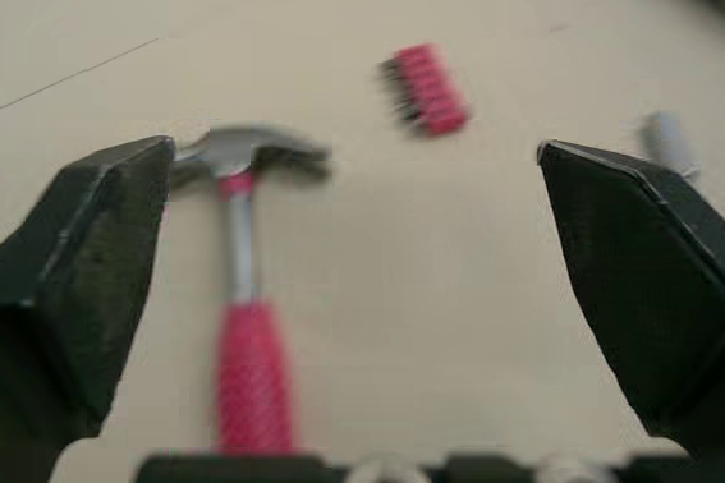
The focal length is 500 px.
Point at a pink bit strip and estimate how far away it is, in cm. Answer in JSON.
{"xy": [423, 91], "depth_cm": 22.1}
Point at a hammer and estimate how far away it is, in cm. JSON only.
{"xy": [241, 298], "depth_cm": 17.0}
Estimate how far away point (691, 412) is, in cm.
6.2
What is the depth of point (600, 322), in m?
0.078
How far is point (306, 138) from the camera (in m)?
0.221
